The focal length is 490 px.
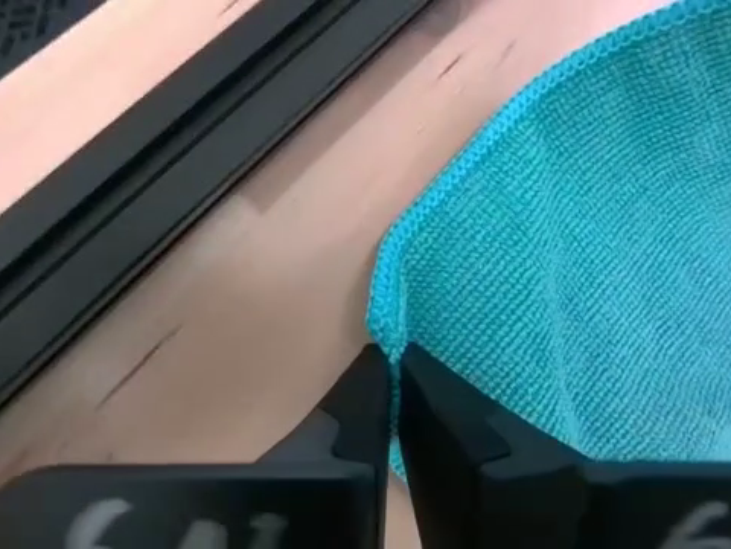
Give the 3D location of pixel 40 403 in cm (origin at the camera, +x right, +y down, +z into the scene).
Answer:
(-6.0, 2.4, 8.8)

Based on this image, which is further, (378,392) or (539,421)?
(539,421)

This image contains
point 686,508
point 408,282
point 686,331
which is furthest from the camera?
point 686,331

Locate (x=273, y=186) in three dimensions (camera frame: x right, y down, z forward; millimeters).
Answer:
(-20, -19, 106)

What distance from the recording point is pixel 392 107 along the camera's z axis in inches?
4.59

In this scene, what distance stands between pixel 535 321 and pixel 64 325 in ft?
0.33

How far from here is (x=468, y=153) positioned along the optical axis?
119mm

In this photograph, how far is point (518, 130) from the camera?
123 mm

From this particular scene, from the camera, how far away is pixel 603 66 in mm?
128

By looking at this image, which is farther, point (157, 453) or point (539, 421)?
point (539, 421)

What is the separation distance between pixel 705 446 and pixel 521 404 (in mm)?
58

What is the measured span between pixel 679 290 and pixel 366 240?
91mm

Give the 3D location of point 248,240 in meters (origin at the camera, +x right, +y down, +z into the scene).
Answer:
(-0.025, -0.007, 0.103)

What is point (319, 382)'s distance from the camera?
105 millimetres

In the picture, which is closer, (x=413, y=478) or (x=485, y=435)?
(x=485, y=435)

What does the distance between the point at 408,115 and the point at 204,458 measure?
0.09 m

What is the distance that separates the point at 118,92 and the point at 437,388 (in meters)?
0.08

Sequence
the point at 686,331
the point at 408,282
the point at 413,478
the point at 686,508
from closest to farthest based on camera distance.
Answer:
1. the point at 686,508
2. the point at 413,478
3. the point at 408,282
4. the point at 686,331

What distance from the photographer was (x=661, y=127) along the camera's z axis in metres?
0.14

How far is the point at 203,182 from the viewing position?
0.293 feet

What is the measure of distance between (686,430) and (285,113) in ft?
0.42

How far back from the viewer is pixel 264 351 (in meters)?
0.10

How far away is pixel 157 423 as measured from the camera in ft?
0.31
